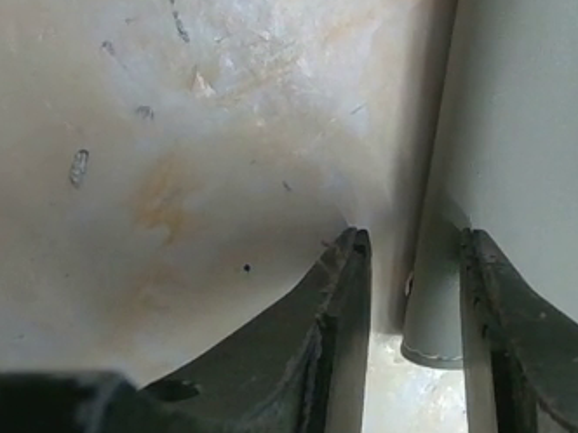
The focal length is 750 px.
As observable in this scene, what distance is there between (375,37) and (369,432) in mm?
91

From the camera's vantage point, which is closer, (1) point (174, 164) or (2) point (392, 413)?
(1) point (174, 164)

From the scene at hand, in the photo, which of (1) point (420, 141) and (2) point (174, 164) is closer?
(2) point (174, 164)

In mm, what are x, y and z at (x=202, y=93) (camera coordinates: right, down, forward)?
(-14, -21, 128)

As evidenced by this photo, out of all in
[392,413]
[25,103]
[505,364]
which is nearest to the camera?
[505,364]

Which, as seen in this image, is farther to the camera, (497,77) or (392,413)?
(392,413)

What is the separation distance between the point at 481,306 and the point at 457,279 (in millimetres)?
39

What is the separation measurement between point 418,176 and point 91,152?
6.7cm

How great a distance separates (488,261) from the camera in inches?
4.93

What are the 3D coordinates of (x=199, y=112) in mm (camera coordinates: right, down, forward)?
(-15, -18, 129)

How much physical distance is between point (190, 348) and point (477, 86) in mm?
72

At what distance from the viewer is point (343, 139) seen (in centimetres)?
14.4

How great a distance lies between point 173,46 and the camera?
0.123 m

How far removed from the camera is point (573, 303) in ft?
0.543

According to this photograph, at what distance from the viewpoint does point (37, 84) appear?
0.116 meters

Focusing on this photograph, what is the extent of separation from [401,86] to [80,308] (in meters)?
0.070

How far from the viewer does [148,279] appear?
136 millimetres

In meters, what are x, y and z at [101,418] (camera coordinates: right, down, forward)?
(-0.009, 0.010, 0.039)

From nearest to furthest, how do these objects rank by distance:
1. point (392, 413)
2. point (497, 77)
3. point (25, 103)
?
point (25, 103) < point (497, 77) < point (392, 413)

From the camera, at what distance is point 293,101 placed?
0.136 meters

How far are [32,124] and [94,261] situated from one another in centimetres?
2.5

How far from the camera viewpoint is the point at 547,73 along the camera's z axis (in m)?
0.138

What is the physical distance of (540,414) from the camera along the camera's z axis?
0.216ft
